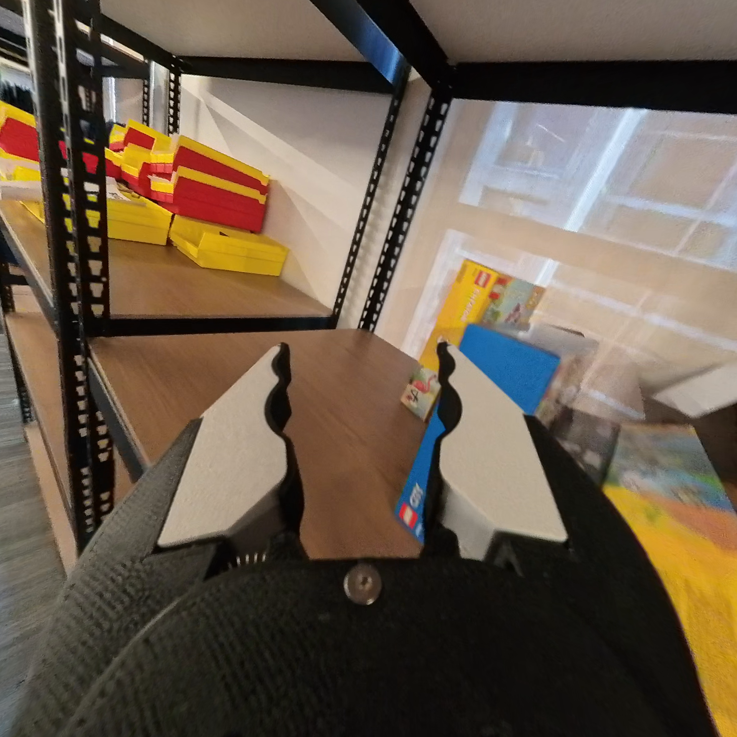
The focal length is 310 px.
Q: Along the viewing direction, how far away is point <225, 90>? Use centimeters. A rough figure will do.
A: 119 centimeters
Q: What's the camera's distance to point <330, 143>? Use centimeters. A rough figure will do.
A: 89 centimeters
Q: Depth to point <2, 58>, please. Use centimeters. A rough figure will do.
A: 270 centimeters
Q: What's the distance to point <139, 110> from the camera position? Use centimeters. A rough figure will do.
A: 177 centimeters
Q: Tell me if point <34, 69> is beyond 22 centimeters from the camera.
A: yes
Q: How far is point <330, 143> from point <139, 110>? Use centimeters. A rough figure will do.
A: 170 centimeters
